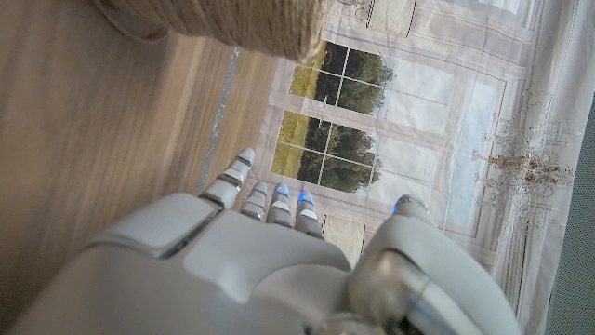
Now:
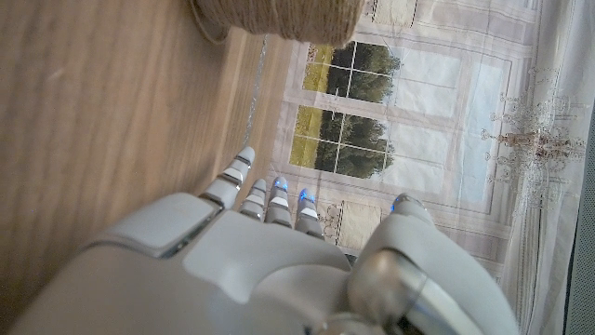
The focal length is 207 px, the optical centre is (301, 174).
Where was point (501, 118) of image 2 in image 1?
[492, 139]
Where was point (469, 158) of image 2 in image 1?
[458, 178]
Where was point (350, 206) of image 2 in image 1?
[332, 221]
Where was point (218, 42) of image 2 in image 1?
[148, 41]
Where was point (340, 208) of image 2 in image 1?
[322, 223]
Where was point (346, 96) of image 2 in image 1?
[335, 104]
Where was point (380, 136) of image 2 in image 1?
[368, 149]
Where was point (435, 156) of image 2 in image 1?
[423, 174]
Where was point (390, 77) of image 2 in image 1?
[381, 88]
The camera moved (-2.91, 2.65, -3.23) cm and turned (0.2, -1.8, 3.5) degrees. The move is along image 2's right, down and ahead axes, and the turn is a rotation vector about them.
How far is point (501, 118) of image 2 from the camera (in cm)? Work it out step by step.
Same point in image 1: (492, 139)
Lens distortion: small
With the camera's turn undone = (492, 139) rotated by (-0.2, 1.8, -3.5) degrees = (502, 127)
Shift in y = 127 - 118 = 9 px, too small to triangulate
Depth by eye: about 56.5 cm
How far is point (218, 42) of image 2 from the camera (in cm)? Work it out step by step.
Same point in image 1: (148, 41)
Lens distortion: small, but non-square pixels can throw off triangulation
Depth by eye: about 16.7 cm
